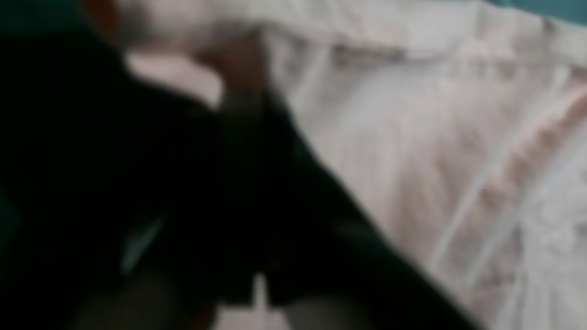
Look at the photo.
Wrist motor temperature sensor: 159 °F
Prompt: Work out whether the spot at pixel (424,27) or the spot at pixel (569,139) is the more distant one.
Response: the spot at pixel (569,139)

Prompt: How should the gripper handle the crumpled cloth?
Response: Gently, without snagging it

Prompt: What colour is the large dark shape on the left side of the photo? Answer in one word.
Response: Black

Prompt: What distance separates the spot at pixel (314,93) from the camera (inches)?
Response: approx. 6.3 inches

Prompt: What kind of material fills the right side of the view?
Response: It looks like pale, wrinkled fabric, though the photo is blurry.

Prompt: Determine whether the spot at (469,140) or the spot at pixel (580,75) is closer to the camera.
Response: the spot at (469,140)

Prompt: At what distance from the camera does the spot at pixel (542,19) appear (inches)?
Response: approx. 10.6 inches

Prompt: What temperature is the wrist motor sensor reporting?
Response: The wrist motor sensor is reporting 159 °F.

